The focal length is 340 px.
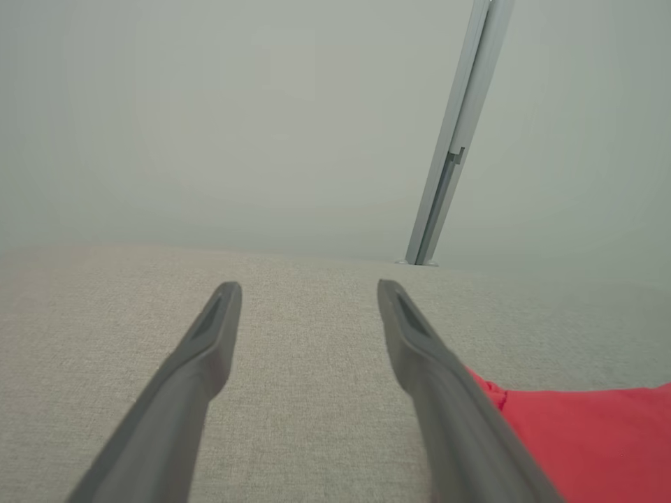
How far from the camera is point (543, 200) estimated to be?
2.594 ft

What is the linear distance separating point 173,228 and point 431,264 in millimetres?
579

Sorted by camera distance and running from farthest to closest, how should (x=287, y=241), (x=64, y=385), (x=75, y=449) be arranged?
(x=287, y=241)
(x=64, y=385)
(x=75, y=449)

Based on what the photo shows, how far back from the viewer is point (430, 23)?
610 mm

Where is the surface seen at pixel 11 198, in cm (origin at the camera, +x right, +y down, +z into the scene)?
(-61.8, -10.3, 60.8)

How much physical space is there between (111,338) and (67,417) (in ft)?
0.25

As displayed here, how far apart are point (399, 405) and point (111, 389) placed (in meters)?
0.20

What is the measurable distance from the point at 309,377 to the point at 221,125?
52.1 cm

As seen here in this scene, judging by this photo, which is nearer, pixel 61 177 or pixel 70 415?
pixel 70 415

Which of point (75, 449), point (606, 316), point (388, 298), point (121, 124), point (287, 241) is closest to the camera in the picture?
point (388, 298)

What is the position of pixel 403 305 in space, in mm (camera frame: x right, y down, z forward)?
(18, 14, 90)

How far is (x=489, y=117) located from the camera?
2.305 ft

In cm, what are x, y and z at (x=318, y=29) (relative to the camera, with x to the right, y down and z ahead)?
(-2.8, -37.3, 58.5)

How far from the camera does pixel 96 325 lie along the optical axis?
277 millimetres

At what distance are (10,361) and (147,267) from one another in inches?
6.59

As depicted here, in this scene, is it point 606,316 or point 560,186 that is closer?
point 606,316

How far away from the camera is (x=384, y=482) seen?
0.19 meters

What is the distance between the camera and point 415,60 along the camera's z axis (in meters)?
0.63

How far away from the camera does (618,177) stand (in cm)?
78.7

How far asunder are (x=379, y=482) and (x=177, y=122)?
0.63 meters

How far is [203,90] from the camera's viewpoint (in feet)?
1.94

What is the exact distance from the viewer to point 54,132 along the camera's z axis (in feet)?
1.88

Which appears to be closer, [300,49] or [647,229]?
[300,49]
